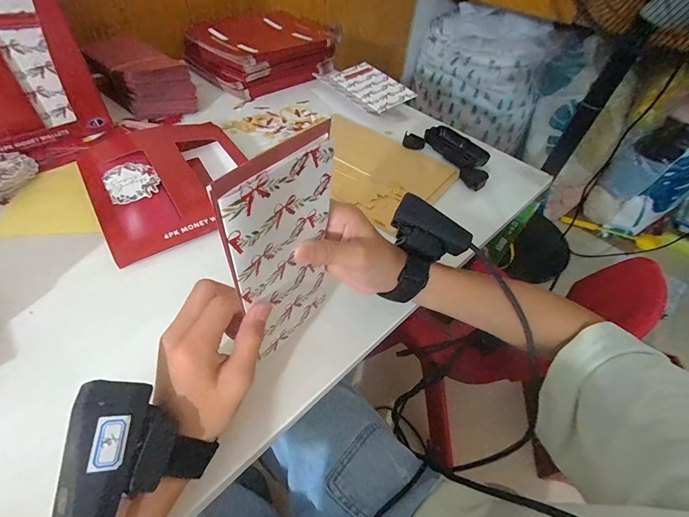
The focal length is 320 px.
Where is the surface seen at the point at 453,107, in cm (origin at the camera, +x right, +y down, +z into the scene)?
(43.5, -60.2, 129.2)

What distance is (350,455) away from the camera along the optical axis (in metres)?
0.355

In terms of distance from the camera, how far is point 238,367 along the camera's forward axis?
8.21 inches

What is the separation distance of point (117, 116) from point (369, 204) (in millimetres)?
446

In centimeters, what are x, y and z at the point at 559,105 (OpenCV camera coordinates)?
(75.4, -53.5, 113.6)

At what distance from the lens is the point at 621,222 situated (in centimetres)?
131.2

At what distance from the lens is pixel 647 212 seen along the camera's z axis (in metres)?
1.223

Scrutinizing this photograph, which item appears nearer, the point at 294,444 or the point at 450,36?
the point at 294,444

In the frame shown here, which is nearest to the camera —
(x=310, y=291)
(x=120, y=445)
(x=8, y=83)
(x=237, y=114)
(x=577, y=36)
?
(x=120, y=445)

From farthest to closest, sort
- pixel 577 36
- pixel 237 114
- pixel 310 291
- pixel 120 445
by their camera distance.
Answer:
pixel 577 36 > pixel 237 114 > pixel 310 291 > pixel 120 445

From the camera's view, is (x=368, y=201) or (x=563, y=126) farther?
(x=563, y=126)

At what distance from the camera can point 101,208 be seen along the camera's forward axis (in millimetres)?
376

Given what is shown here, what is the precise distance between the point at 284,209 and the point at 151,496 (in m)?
0.181

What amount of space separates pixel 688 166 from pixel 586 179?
0.277 m

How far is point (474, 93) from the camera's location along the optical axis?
3.996 feet

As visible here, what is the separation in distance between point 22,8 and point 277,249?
17.62 inches

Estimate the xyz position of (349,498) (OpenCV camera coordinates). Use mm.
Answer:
(5, 245, 331)

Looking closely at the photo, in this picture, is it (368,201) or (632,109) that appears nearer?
(368,201)

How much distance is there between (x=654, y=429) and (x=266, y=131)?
0.574m

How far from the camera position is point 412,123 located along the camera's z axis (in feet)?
1.893

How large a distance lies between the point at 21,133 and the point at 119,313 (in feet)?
1.049

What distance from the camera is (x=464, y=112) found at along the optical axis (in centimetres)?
128.7

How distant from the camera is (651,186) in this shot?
120.1 cm
